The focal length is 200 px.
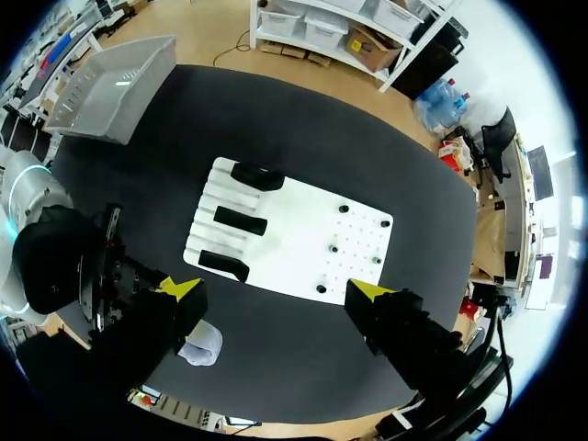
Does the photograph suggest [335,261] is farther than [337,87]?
No

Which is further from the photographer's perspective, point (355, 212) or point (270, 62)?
point (270, 62)

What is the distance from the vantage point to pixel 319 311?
26.3 centimetres

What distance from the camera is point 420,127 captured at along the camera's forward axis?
49.36 inches

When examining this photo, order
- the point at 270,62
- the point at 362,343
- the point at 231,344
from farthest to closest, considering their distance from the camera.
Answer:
1. the point at 270,62
2. the point at 362,343
3. the point at 231,344

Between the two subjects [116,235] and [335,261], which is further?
[335,261]

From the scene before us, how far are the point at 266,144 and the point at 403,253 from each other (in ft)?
0.964

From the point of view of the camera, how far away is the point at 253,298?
0.832ft

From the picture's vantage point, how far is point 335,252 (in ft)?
0.852

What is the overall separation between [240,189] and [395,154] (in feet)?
0.934

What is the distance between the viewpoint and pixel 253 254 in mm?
255

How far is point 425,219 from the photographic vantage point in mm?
305

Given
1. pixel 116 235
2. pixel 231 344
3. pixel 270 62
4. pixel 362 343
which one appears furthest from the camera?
pixel 270 62

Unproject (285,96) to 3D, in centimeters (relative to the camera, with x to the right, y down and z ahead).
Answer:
(0.5, -20.8, 29.6)

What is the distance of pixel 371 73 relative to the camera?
1080 millimetres

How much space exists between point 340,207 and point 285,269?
0.386 feet

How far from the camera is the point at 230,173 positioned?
0.860 feet

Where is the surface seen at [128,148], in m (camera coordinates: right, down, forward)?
(-0.276, -0.118, 0.252)

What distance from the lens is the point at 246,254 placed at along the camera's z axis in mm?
254

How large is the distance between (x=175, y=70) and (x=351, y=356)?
658mm

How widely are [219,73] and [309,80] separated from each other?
117.9 centimetres

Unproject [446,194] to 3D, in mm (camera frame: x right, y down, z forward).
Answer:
(374, -46, 323)

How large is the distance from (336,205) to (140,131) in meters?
0.362
